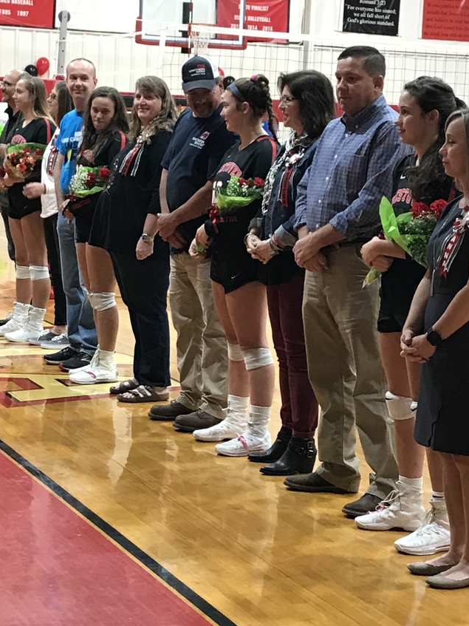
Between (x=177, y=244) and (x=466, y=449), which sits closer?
(x=466, y=449)

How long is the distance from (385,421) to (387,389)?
0.41ft

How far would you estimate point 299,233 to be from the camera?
12.6 ft

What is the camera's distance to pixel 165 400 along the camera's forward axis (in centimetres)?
533

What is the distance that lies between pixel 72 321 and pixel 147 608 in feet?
11.9

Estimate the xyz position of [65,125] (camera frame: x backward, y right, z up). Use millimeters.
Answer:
(-5939, -1023, 1135)

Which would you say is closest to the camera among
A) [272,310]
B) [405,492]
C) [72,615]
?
[72,615]

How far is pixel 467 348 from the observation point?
2914mm

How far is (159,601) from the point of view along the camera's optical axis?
2.85 metres

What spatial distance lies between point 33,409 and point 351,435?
6.08 ft

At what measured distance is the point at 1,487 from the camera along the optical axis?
12.5ft

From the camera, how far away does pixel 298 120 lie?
3.98m

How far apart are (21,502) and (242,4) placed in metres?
11.7

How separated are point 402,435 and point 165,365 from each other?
6.96 feet

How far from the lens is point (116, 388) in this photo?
213 inches

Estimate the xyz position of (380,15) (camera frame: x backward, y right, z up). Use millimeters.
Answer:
(-17641, 2611, 5342)

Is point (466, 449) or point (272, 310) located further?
point (272, 310)

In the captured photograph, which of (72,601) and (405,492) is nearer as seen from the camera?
(72,601)

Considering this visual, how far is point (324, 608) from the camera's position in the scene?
2870 mm

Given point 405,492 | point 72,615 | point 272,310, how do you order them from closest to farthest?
point 72,615 → point 405,492 → point 272,310

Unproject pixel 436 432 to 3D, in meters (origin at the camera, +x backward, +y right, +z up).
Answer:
(-2.95, 0.60, -0.36)

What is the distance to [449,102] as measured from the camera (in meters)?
3.21

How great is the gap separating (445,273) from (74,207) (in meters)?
3.05
